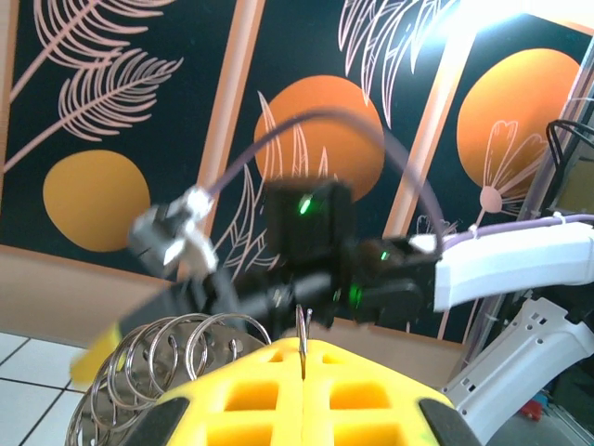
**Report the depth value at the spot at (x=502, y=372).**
38.8 centimeters.

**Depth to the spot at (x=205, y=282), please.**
25.2 centimeters.

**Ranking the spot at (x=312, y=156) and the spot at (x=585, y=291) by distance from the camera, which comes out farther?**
The spot at (x=312, y=156).

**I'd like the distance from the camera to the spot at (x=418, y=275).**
30.2 centimeters.

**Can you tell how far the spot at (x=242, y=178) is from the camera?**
64.1 centimeters.

